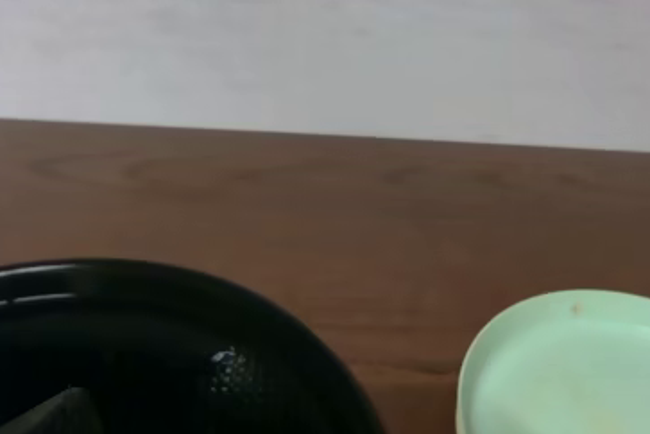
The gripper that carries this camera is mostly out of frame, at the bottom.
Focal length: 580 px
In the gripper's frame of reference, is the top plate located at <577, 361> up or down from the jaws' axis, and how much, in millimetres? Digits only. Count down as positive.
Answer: 145
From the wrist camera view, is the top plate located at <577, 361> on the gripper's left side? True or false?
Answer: false
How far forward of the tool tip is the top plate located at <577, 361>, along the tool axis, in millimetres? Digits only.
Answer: 198
